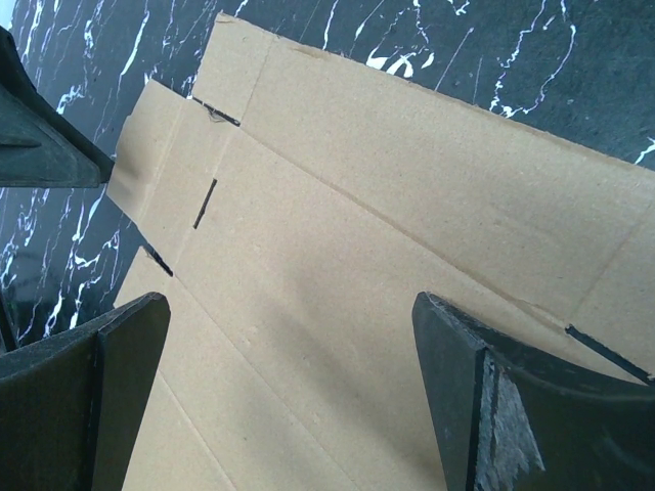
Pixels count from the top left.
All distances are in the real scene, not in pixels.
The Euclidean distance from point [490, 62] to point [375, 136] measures 1.9 in.
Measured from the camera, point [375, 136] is 6.9 in away.
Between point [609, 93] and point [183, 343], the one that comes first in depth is point [609, 93].
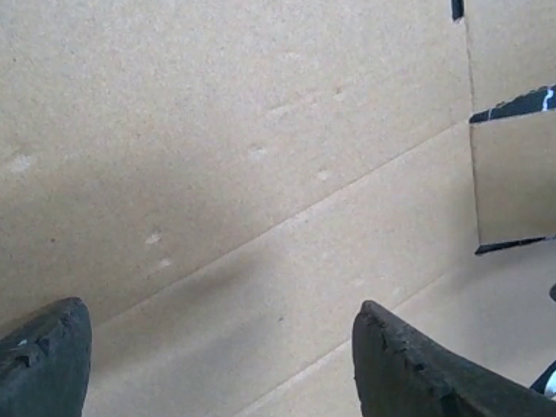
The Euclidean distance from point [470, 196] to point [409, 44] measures 2.3 in.
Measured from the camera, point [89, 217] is 5.5 in away.
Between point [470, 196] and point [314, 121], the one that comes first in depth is point [314, 121].
